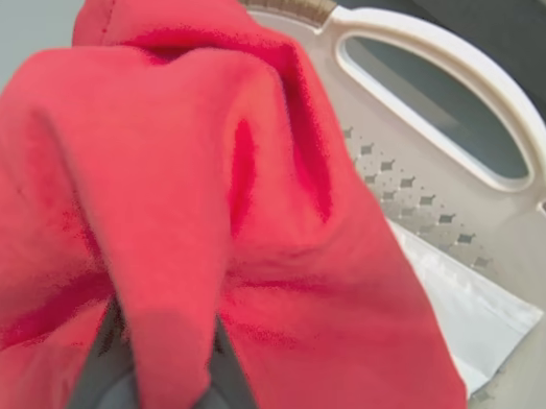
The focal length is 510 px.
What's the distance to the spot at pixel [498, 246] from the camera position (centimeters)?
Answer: Approximately 25.7 centimeters.
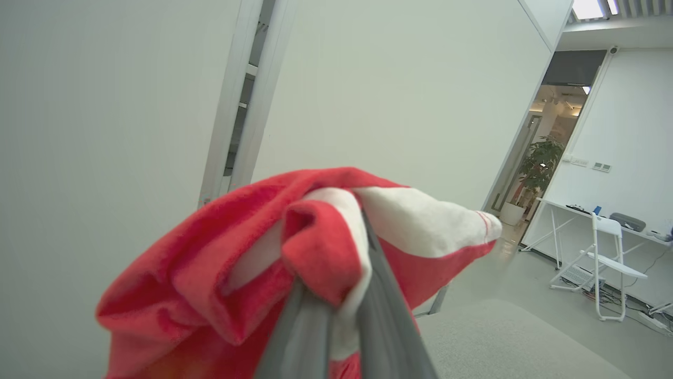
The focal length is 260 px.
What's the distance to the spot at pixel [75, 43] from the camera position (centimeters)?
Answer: Approximately 32.5 centimeters.
